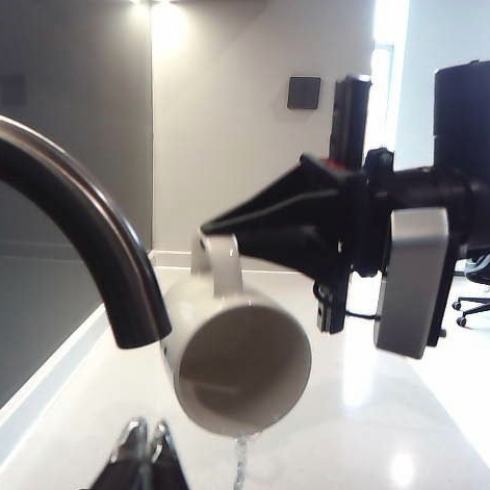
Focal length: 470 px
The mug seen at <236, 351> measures 8.1 centimeters across.
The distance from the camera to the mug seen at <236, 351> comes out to 31.7 centimeters.
